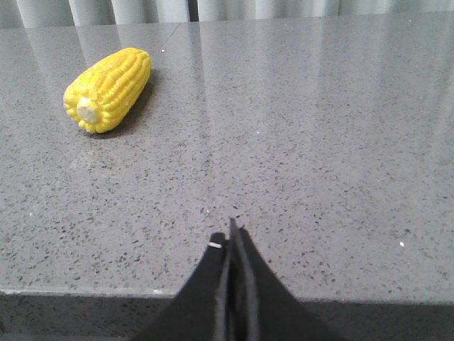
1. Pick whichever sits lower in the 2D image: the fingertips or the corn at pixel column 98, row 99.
the fingertips
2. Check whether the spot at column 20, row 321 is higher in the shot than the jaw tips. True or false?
false
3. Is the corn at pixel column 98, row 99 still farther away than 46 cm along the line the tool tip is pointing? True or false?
false
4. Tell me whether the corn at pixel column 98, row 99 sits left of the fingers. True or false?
true
